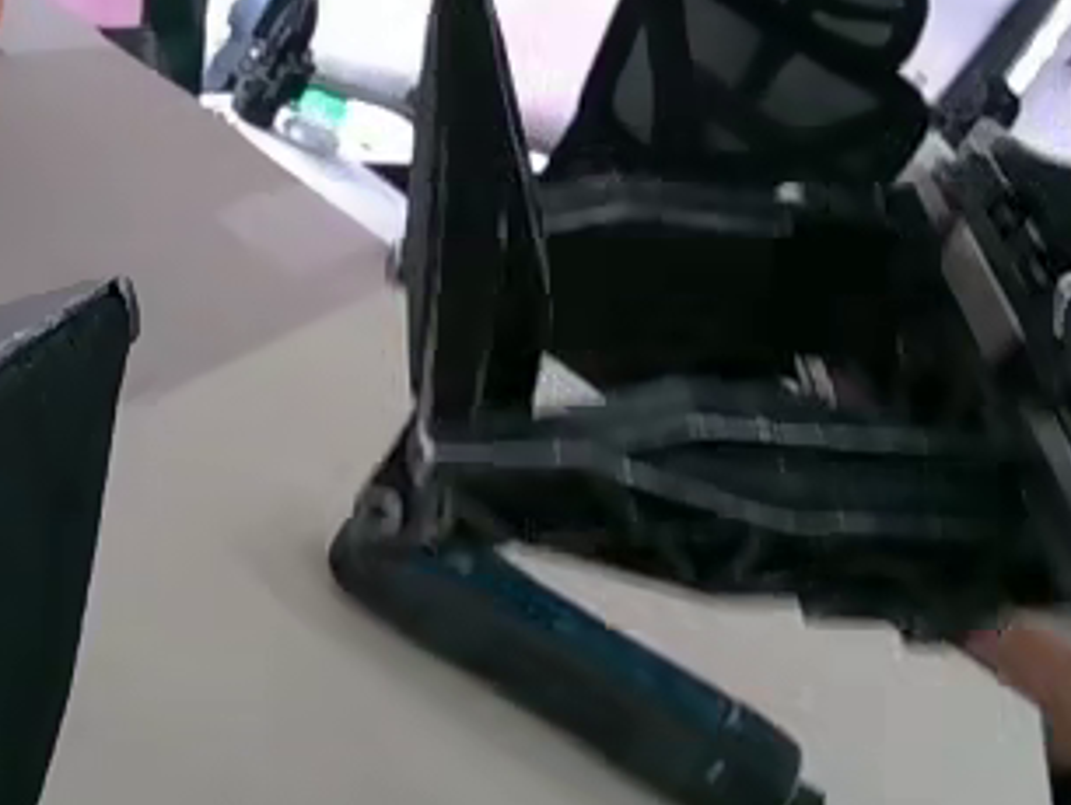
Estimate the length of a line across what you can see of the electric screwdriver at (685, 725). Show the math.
Physical span ≈ 3.8 cm
Edge pixels: (650, 786), (709, 687)
Span in pixels = √((709 − 650)² + (786 − 687)²) = 115 px
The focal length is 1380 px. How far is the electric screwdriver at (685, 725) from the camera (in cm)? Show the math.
Distance from the camera = focal length × physical span / span in pixels = 1380 × 3.8 / 115 = 45.6 cm
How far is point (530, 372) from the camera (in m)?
0.156
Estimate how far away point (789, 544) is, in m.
0.144
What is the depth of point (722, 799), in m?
0.457
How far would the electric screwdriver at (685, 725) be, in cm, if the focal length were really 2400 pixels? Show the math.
Distance from the camera = focal length × physical span / span in pixels = 2400 × 3.8 / 115 = 79.3 cm
